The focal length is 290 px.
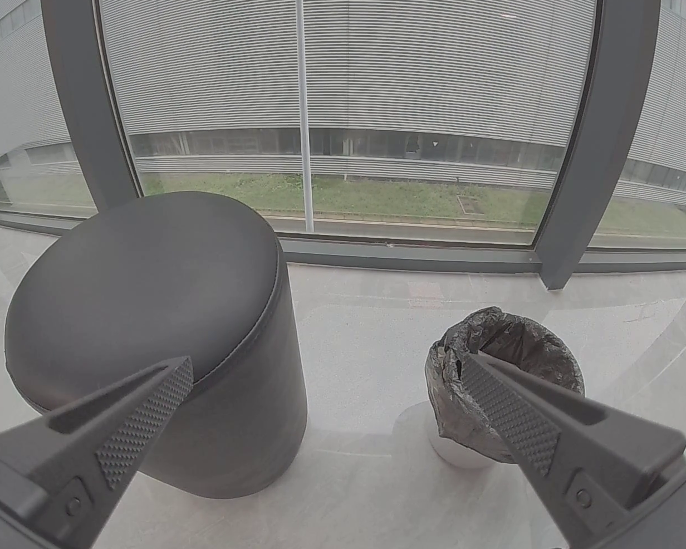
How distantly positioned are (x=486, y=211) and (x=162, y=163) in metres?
1.035

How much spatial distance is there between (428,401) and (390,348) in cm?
15.5

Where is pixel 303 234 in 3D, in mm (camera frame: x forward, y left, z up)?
(924, 128, 127)

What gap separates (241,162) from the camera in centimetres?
76.3

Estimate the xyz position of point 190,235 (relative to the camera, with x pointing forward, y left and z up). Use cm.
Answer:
(27.6, 15.9, 3.6)

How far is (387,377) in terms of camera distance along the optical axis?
647mm

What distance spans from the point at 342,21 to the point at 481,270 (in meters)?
0.813

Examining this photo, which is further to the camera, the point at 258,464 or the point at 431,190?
the point at 431,190

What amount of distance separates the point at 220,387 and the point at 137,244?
0.180 m

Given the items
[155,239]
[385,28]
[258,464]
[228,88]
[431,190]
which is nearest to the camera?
[155,239]

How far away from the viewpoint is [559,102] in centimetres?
58.1

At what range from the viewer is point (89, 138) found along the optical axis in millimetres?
582

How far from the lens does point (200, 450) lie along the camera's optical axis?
0.740ft

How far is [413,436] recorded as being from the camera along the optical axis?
0.549 metres

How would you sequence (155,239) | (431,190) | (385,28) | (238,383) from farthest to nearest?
(431,190) → (385,28) → (155,239) → (238,383)

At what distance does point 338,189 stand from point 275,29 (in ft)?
1.515

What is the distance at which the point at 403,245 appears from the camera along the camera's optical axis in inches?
35.99

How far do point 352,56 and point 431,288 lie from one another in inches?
26.28

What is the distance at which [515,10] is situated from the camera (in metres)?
0.442

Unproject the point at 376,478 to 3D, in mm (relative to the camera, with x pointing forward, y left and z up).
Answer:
(489, -63, -377)

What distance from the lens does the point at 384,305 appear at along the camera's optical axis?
802 mm

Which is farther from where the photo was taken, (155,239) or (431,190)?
(431,190)

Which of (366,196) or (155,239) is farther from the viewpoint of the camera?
(366,196)
